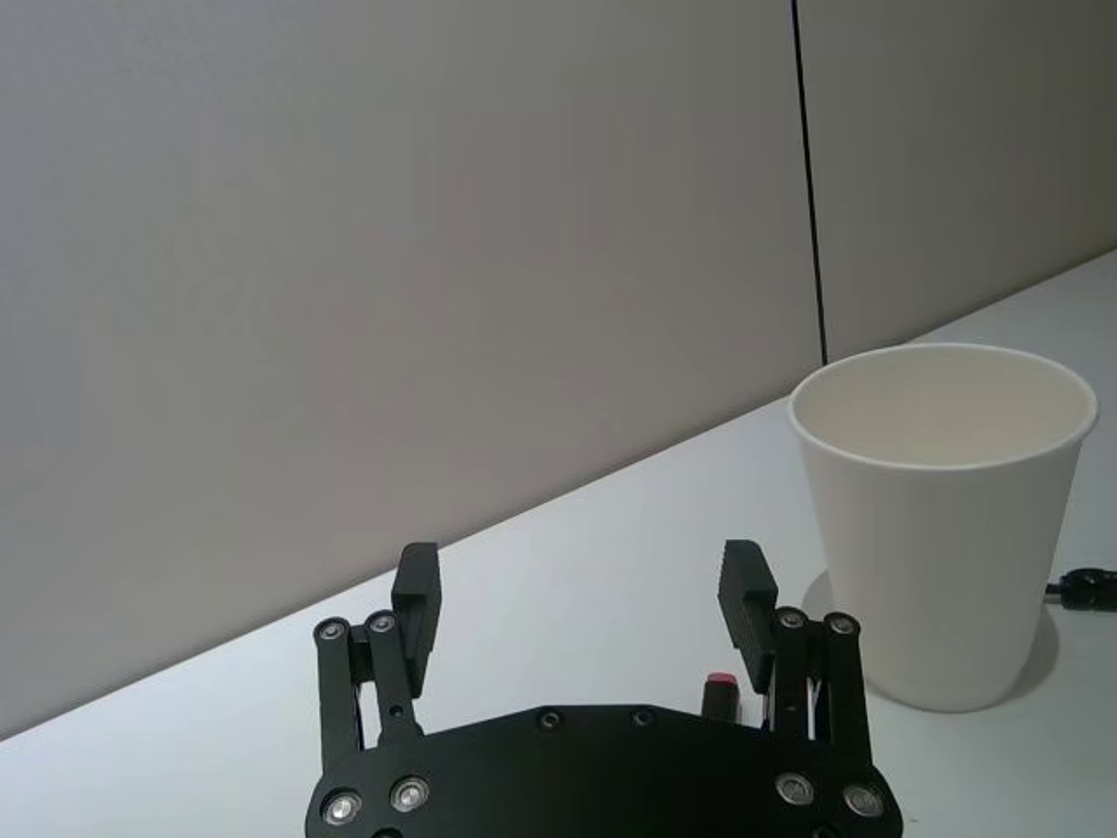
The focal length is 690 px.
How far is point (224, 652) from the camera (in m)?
0.380
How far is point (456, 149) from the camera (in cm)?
35.8
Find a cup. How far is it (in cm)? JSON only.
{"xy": [939, 446], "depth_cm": 26.3}
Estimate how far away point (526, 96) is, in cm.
36.3
